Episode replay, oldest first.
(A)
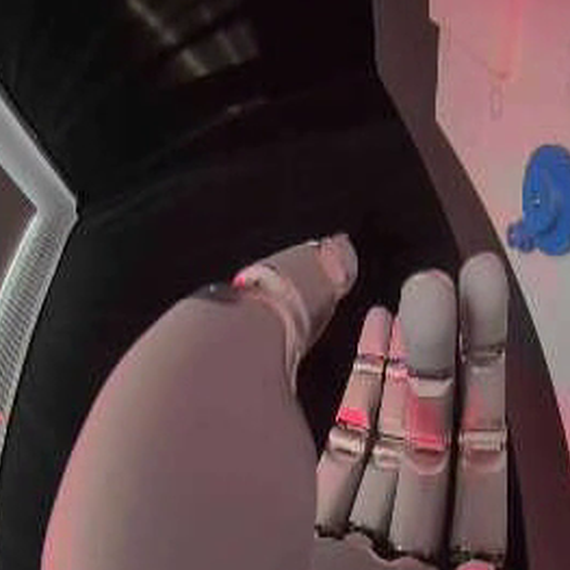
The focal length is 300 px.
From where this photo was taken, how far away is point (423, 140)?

around 47.6 cm

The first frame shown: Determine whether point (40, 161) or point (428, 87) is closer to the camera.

point (428, 87)

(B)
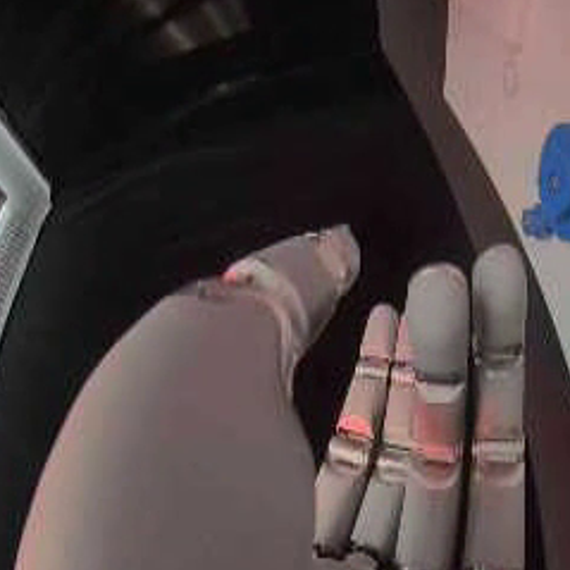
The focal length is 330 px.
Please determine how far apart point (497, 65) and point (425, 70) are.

around 24.4 cm

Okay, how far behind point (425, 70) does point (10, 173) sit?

around 84.9 cm

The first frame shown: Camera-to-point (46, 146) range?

around 139.0 cm

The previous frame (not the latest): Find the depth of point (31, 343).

around 105.4 cm

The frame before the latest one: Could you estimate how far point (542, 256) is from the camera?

around 18.3 cm

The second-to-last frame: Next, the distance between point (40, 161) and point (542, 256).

around 209.5 cm

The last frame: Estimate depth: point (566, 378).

around 19.6 cm

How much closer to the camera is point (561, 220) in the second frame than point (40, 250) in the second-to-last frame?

105.2 cm

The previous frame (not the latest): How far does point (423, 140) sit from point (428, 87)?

around 9.3 cm

